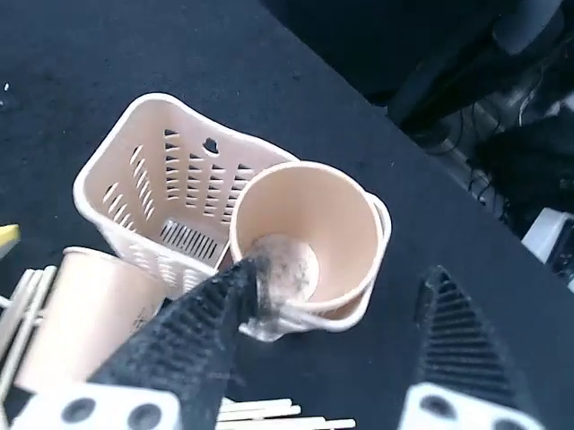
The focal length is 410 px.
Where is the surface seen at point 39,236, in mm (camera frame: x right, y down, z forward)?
(-188, 21, 317)

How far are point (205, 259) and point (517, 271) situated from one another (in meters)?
0.307

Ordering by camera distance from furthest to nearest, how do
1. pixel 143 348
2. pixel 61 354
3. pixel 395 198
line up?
pixel 395 198
pixel 61 354
pixel 143 348

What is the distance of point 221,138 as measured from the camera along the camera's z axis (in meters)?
0.248

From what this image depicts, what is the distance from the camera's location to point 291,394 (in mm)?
323

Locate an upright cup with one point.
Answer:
(306, 223)

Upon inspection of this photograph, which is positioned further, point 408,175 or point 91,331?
point 408,175

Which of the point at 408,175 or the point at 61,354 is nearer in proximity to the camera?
the point at 61,354

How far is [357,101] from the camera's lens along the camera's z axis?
43.3 centimetres

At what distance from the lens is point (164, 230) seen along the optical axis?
0.346 metres

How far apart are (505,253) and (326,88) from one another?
0.818ft

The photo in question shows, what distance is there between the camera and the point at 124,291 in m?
0.262

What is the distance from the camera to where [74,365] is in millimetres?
242

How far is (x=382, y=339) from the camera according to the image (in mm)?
354

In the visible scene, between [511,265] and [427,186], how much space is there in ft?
0.374

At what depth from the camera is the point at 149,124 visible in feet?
0.800

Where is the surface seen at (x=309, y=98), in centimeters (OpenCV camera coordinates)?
(2.9, -11.3, 41.9)

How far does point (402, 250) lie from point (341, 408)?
0.494ft
